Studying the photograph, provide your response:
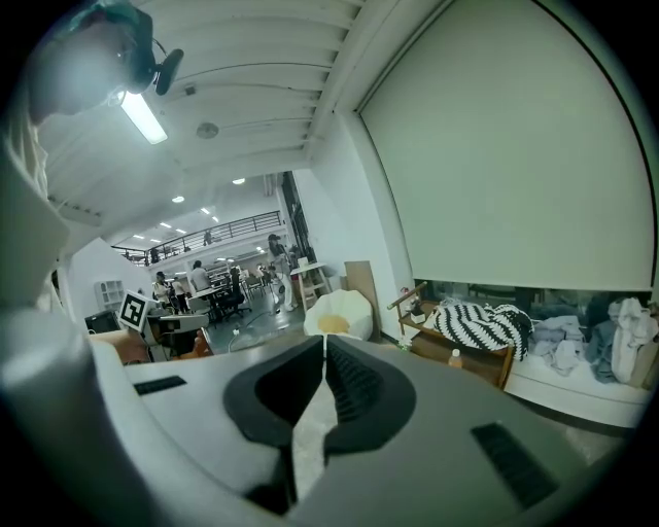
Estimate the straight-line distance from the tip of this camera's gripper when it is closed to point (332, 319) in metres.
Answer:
2.001

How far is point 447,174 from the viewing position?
813mm

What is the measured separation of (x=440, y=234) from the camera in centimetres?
102.3

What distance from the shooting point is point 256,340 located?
2.179 meters

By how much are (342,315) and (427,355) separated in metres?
1.286

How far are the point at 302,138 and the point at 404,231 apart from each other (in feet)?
6.599

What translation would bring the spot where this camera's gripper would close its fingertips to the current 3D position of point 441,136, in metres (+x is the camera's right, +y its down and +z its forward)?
(0.783, -0.909, 0.620)

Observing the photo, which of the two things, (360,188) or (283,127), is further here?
(283,127)

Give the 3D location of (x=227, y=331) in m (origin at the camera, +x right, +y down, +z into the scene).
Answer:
(-1.950, 1.356, 2.640)

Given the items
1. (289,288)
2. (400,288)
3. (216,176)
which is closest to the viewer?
(400,288)

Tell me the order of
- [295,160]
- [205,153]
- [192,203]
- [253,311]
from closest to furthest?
1. [205,153]
2. [295,160]
3. [253,311]
4. [192,203]

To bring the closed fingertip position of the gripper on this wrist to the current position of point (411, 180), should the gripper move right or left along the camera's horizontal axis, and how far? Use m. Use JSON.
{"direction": "right", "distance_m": 0.712}

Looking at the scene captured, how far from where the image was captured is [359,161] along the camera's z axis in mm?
1286

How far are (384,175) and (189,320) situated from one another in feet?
5.569

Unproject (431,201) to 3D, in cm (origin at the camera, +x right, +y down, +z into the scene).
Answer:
(80.6, -47.3, 100.2)

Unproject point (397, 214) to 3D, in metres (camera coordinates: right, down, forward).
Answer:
(0.687, -0.466, 1.367)

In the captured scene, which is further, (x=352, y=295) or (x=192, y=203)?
(x=192, y=203)

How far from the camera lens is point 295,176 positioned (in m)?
3.465

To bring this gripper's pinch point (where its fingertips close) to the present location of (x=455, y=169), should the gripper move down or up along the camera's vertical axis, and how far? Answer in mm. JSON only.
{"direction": "up", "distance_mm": 667}

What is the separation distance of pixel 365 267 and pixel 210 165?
2.681m

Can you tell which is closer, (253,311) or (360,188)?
(360,188)

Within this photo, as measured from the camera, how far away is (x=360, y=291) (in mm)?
2012

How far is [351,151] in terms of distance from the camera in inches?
52.69

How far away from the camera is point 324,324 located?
1911 mm

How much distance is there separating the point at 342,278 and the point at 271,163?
218.4 centimetres

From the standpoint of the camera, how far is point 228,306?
11.611ft

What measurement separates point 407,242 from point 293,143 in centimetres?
217.3
